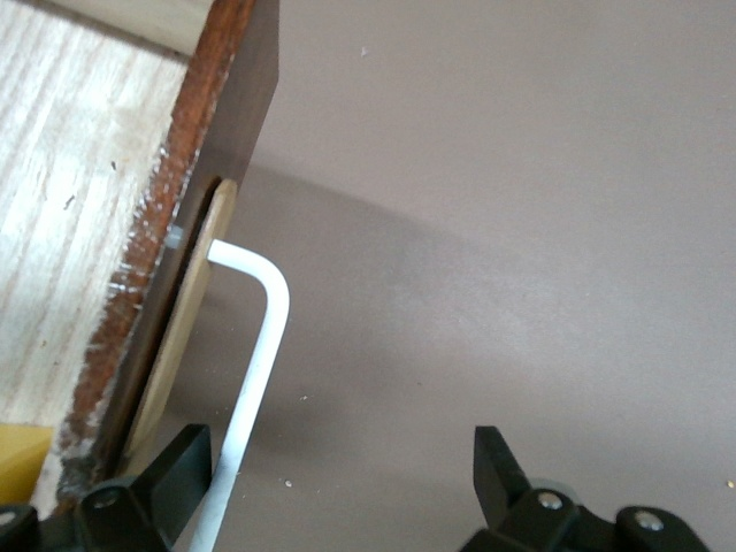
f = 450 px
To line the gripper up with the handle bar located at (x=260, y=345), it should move 2.6 centimetres left and 4.3 centimetres up.
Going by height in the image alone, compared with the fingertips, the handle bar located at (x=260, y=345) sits higher.
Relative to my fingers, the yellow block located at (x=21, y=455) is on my left.
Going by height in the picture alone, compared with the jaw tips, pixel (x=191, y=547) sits lower.
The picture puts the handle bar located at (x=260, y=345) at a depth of 14.5 centimetres.
